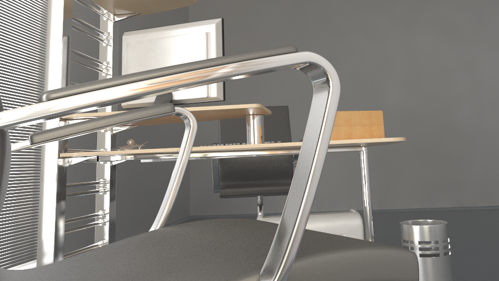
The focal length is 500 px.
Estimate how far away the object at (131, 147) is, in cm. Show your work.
Opposite edges: (118, 147), (144, 146)
Actual size ~ 12.8 cm
Size in the image = sqrt((144 - 118)**2 + (147 - 146)**2) = 26 px
Depth = focal length * actual size / size in the image = 500 * 12.8 / 26 = 246.2 cm
